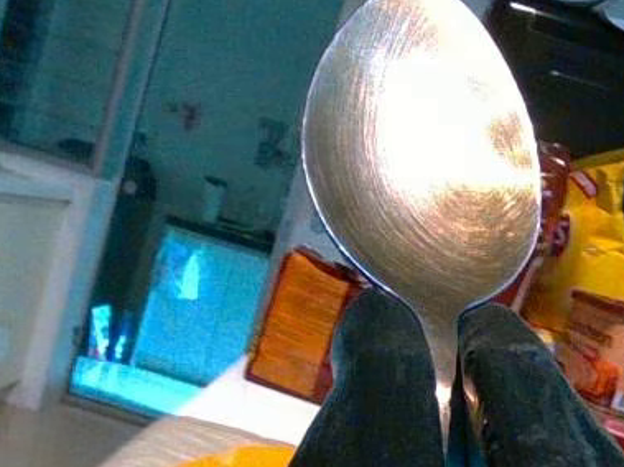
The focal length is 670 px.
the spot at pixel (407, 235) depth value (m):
0.11
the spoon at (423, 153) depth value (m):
0.11
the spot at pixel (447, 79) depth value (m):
0.12
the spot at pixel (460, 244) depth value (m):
0.11
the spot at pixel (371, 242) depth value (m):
0.10
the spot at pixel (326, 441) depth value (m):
0.06
